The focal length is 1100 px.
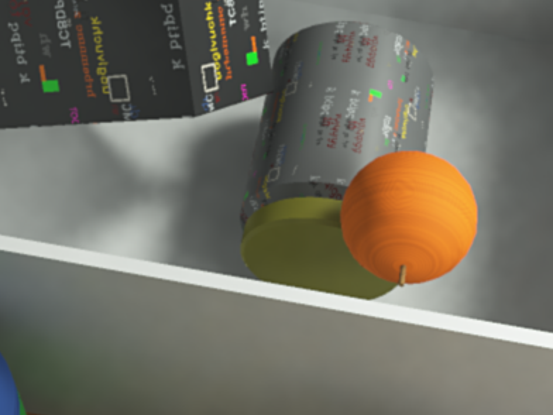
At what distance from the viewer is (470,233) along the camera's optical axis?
18.79 inches

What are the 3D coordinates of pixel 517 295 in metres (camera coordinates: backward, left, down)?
(-0.597, -0.130, 0.048)

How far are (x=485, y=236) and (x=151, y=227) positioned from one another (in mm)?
186

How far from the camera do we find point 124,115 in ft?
1.74

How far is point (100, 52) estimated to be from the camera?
0.53 m

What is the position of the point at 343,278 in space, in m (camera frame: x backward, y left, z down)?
(-0.555, -0.034, 0.036)

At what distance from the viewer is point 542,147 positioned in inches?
25.59

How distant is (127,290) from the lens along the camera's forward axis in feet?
1.36

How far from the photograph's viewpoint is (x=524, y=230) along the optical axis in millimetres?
619

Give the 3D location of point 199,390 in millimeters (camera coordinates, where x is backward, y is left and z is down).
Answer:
(-486, 34, 81)

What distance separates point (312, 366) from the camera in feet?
1.46

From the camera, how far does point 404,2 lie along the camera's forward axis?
0.68 meters

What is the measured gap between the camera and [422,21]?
0.69 meters
